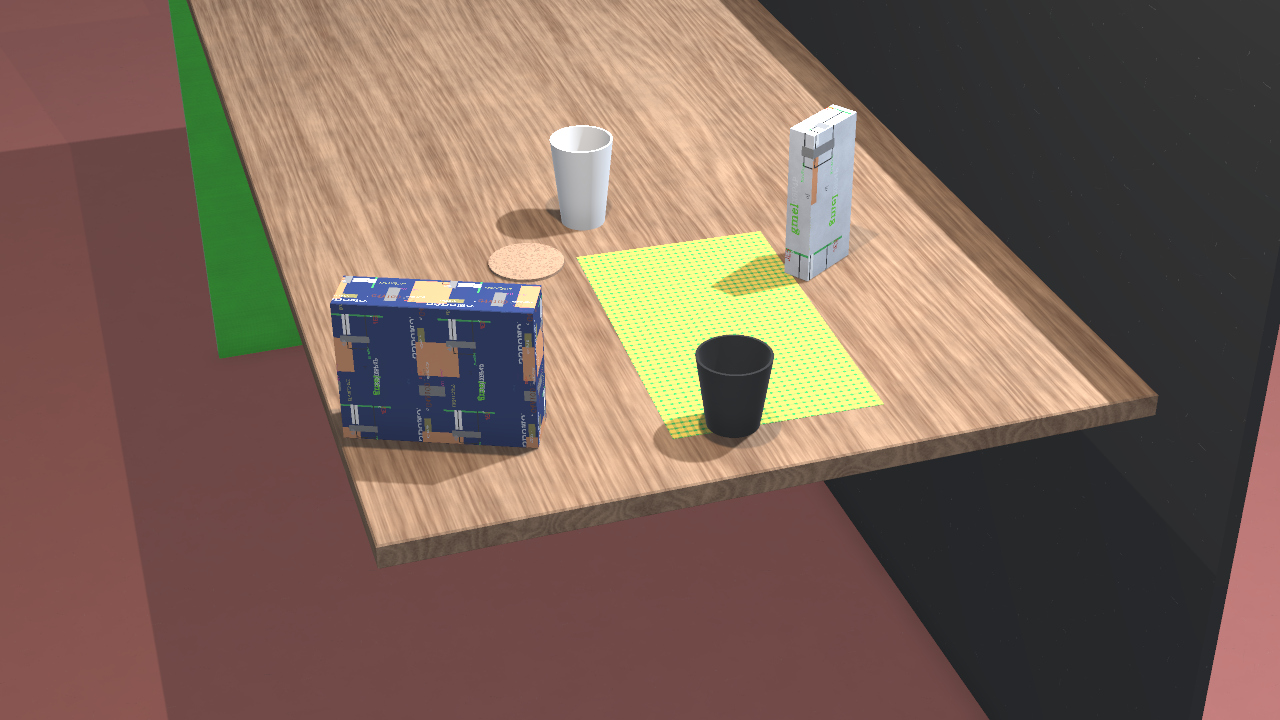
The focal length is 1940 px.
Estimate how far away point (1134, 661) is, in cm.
252.2
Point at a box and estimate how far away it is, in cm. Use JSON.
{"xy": [819, 191], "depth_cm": 229.1}
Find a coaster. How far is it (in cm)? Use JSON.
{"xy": [526, 262], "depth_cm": 237.9}
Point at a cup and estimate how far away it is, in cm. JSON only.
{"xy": [582, 174], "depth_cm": 240.6}
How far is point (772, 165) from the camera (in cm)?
261.2
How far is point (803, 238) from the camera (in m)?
2.32
